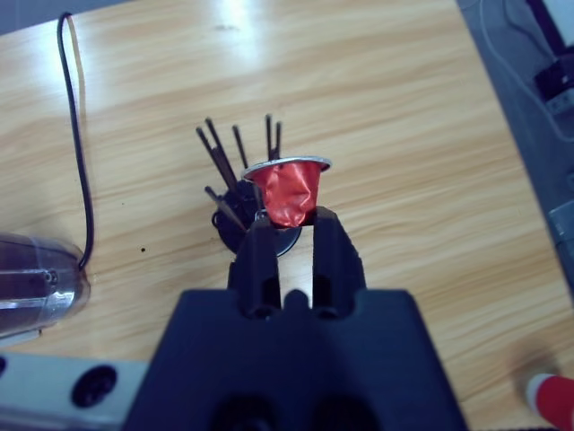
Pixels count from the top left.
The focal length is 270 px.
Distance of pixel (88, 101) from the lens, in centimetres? 34.5 centimetres.
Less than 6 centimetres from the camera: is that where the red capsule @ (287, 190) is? No.
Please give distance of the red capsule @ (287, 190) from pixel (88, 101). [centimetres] 38.3 centimetres.
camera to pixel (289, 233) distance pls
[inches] 13.4 inches.
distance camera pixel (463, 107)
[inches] 15.5 inches.
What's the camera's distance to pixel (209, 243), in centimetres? 33.7 centimetres.
